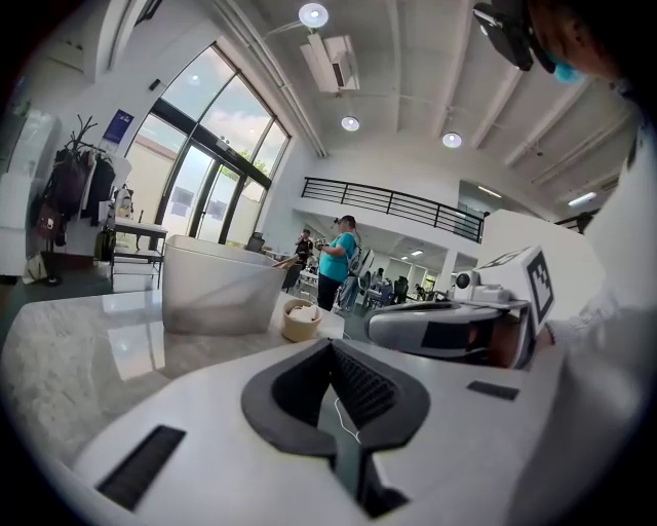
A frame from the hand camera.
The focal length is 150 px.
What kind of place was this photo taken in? It was taken indoors in a large, high-ceilinged room with tall windows and a railed upper level.
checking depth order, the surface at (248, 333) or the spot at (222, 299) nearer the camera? Of the two, the surface at (248, 333) and the spot at (222, 299), the one nearest the camera is the spot at (222, 299).
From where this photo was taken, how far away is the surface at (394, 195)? In camera coordinates, the surface at (394, 195) has a depth of 4.64 m.
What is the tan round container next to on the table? It is next to the large white bin.
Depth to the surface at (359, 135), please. From where the picture was taken, the surface at (359, 135) is about 4.94 m away.
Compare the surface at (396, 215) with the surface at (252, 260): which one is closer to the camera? Comparing how far the surface at (396, 215) and the surface at (252, 260) are from the camera, the nearer is the surface at (252, 260).
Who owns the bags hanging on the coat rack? Can't tell from the photo.
